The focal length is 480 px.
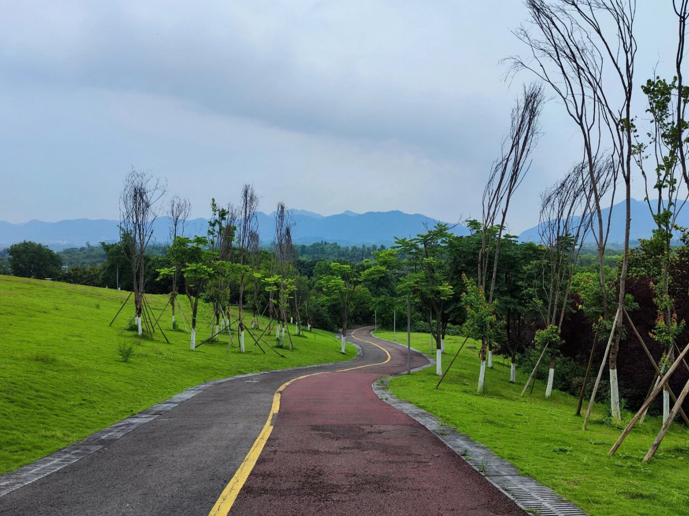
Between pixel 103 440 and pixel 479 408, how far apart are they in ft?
33.5

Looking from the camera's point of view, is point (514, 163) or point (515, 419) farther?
point (514, 163)

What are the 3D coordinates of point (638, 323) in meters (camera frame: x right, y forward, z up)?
(15.14, 23.98, -3.38)

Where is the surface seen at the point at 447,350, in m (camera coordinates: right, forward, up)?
(11.74, 53.75, -10.58)

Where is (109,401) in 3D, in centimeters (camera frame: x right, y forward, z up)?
(-620, 1277, -380)

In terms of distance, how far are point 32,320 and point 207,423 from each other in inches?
876

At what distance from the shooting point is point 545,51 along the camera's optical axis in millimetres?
14679

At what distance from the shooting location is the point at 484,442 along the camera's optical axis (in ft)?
28.7

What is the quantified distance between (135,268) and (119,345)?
35.2ft

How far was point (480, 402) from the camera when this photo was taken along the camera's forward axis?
16.9 metres

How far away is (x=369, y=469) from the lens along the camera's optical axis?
661cm

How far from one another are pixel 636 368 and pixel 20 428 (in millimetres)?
23326

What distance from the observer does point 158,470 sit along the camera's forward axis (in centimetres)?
651

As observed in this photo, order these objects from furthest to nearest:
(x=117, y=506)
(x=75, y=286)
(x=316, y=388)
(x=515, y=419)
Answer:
(x=75, y=286) → (x=316, y=388) → (x=515, y=419) → (x=117, y=506)

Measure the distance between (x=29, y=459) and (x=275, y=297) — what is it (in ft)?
157

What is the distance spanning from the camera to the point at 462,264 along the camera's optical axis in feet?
99.5

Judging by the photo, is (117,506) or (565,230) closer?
(117,506)

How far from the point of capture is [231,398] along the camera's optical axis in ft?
47.0

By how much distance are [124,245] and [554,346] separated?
3358 centimetres

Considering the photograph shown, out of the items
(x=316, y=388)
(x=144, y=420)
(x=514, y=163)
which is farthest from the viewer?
(x=514, y=163)

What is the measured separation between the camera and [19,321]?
25514 millimetres

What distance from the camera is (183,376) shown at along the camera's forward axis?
19.9 metres

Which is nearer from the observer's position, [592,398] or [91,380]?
[592,398]
